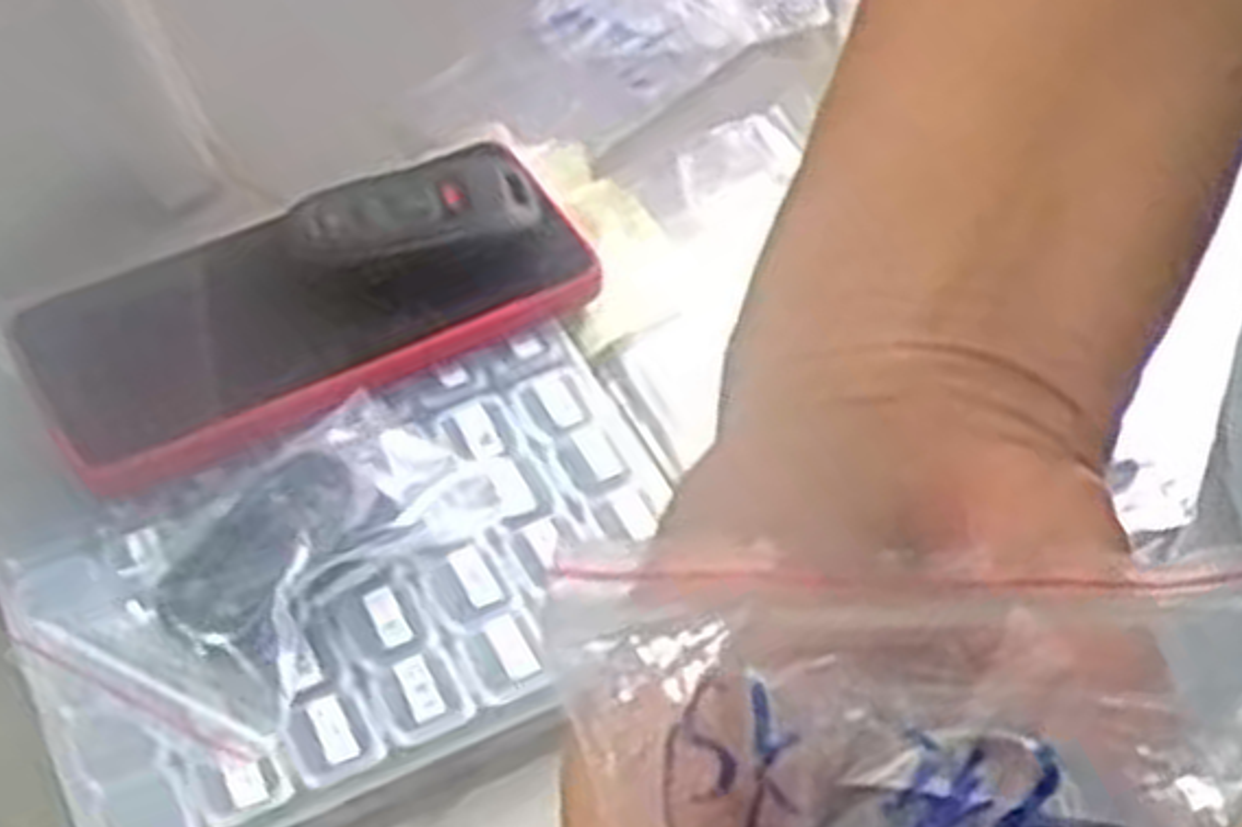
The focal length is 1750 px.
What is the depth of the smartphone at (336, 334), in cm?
50.6
